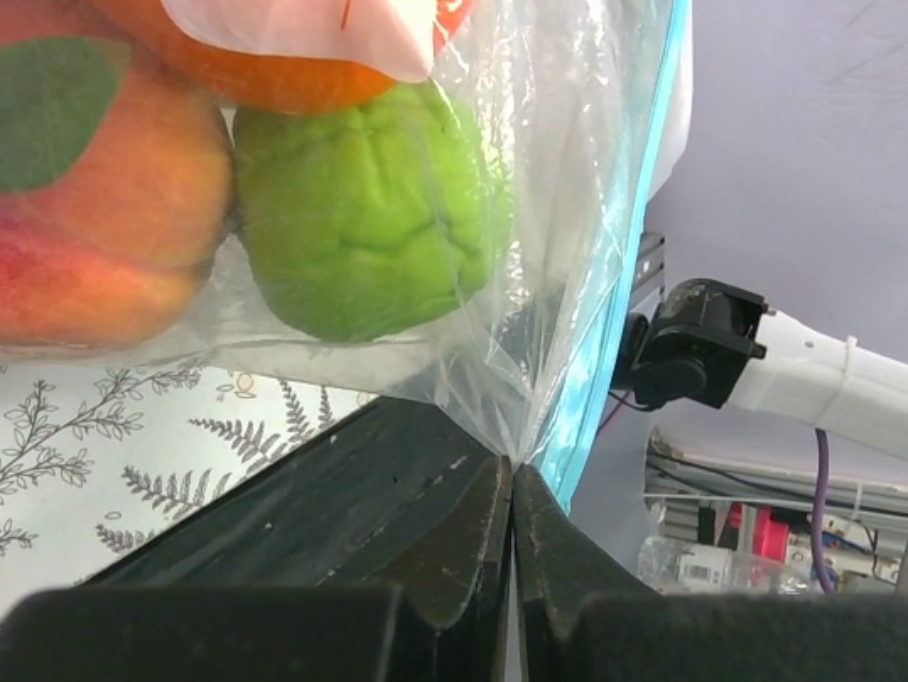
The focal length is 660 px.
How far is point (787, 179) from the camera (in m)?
0.682
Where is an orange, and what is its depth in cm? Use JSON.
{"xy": [269, 83], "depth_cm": 10.9}
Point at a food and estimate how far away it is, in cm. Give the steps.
Pixel: (378, 205)
Edges: (243, 234), (508, 193)
Span in pixels = √((508 - 243)² + (234 - 193)²) = 268 px
Actual span ≈ 5.5 cm
Distance = focal length × actual span / span in pixels = 660 × 5.5 / 268 = 13.5 cm
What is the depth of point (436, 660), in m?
0.044
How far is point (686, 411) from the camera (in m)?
0.818
